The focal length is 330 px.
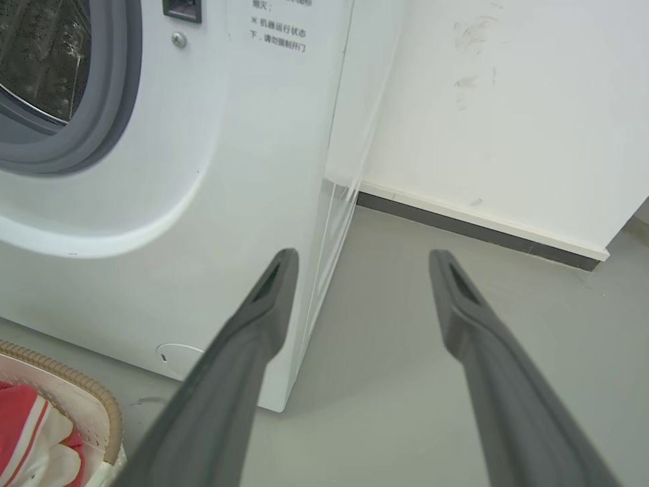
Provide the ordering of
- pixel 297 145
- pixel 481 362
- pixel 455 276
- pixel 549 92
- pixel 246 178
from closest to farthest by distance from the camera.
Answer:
pixel 481 362 < pixel 455 276 < pixel 297 145 < pixel 246 178 < pixel 549 92

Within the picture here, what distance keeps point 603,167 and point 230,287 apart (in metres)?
0.856

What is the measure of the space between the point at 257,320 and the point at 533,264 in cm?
95.4

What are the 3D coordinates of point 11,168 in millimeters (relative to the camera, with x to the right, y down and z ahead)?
(-289, -69, 327)

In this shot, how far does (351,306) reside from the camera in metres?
0.666

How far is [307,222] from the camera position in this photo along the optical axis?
245 millimetres

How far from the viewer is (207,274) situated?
313mm

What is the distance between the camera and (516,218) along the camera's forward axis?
83.1 centimetres

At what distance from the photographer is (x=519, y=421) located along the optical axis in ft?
0.187

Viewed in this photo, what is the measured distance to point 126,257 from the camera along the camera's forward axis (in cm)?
32.8

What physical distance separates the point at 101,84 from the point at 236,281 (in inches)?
6.91

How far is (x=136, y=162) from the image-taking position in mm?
282

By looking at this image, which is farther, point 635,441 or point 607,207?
point 607,207

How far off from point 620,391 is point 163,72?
86.0cm

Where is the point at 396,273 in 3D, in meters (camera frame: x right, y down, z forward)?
(0.166, 0.068, 0.754)

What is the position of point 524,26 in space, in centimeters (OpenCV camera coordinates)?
(39.4, -43.1, 60.8)

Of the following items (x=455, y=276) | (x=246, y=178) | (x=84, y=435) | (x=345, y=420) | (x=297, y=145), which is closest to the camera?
(x=455, y=276)

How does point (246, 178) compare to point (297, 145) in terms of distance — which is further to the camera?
point (246, 178)

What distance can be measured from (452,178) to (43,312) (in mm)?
825

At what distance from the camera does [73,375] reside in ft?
1.158

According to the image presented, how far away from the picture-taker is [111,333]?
17.51 inches

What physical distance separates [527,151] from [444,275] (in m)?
0.810

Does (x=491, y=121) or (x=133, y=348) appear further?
(x=491, y=121)
